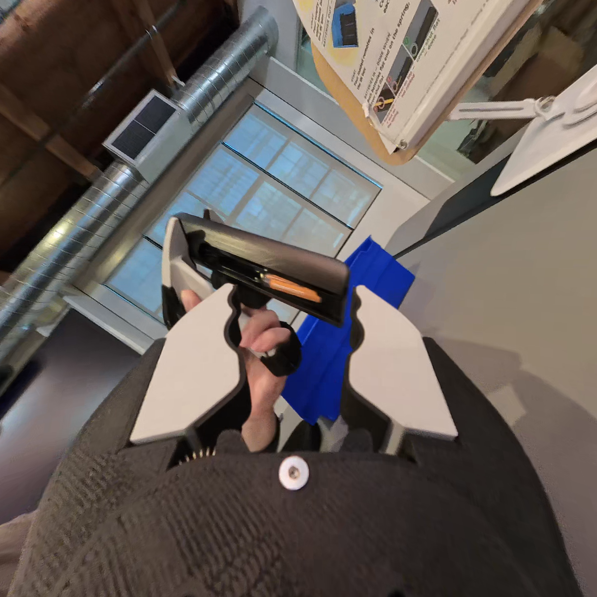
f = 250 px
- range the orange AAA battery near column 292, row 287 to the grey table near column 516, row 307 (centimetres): 17.8
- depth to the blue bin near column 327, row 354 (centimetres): 37.0
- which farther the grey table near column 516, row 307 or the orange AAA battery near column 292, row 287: grey table
